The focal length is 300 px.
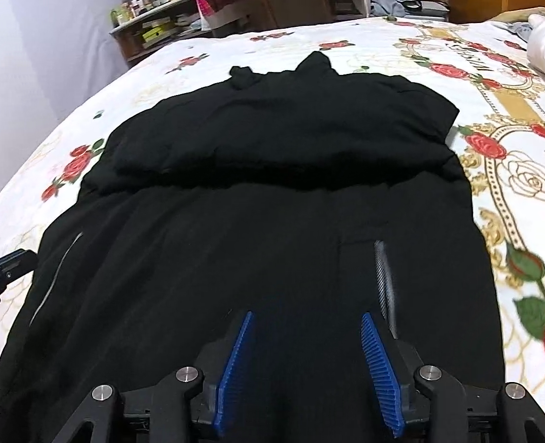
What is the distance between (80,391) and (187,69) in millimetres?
915

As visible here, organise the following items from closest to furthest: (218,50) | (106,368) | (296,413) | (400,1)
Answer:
(296,413) → (106,368) → (218,50) → (400,1)

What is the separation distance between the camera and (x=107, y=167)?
0.38 m

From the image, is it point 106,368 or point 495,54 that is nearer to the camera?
point 106,368

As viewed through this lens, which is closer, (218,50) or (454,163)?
(454,163)

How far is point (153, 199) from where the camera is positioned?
322 millimetres

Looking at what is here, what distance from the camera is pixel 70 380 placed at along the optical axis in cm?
18.9

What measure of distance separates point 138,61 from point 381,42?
169.8 cm

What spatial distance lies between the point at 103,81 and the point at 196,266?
1872 mm

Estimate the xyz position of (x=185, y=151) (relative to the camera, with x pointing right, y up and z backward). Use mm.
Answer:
(-98, 78, -316)

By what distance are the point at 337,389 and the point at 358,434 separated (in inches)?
1.20

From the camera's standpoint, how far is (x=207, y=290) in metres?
0.21

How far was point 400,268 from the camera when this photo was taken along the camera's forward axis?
7.35 inches

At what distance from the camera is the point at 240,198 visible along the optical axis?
0.28 m

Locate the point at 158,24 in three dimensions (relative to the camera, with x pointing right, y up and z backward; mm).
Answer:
(-775, 1280, -1504)

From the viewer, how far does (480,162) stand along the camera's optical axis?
0.30 m

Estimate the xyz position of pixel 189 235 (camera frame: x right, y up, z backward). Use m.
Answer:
(-0.075, -0.012, -0.260)

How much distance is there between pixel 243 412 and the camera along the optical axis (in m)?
0.15

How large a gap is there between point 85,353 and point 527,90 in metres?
0.87

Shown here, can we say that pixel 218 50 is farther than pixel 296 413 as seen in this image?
Yes

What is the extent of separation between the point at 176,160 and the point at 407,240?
0.26m

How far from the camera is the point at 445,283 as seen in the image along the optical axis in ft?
0.57

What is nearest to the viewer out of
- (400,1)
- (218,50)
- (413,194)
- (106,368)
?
(106,368)
